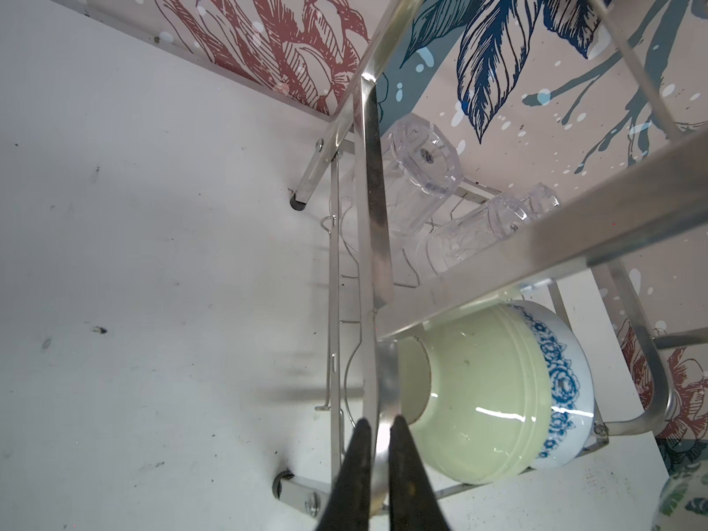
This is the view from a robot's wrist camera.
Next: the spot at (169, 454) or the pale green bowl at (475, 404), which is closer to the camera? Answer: the pale green bowl at (475, 404)
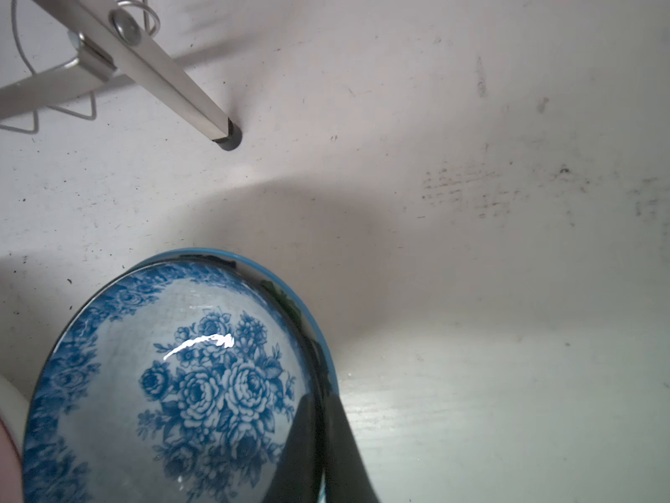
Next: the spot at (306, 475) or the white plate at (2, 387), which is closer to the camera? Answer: the spot at (306, 475)
